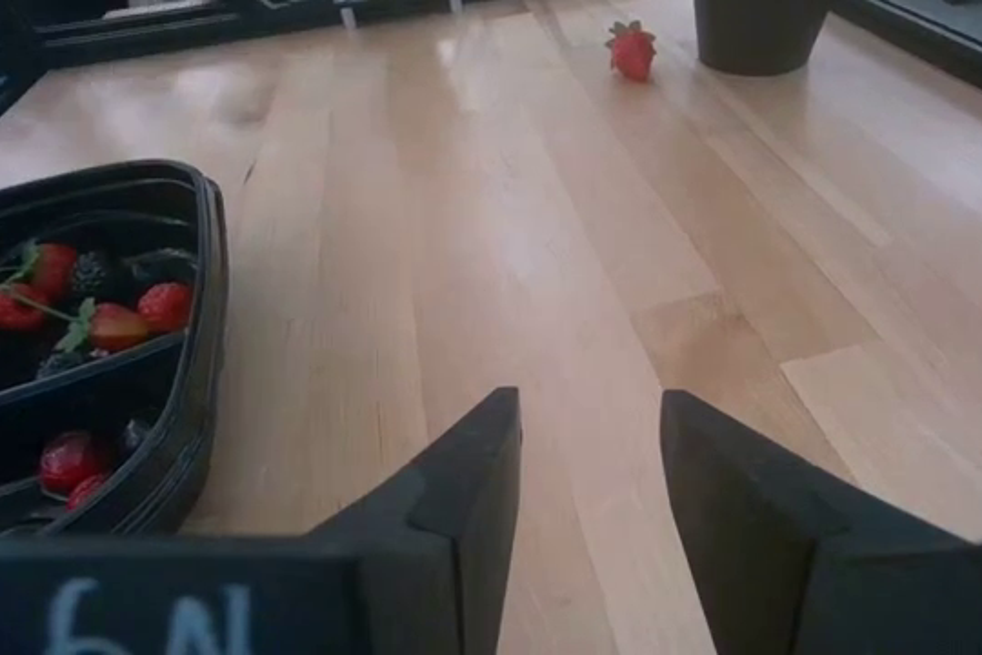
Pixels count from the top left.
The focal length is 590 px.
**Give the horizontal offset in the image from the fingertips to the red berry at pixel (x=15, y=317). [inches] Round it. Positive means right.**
-10

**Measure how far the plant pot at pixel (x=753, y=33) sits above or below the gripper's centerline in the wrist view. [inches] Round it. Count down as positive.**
-4

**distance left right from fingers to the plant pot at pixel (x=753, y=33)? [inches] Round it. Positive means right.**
+5

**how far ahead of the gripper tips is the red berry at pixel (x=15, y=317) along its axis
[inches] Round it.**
6

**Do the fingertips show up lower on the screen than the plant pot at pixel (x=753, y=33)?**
yes

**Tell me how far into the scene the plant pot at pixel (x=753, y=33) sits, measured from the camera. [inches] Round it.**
16

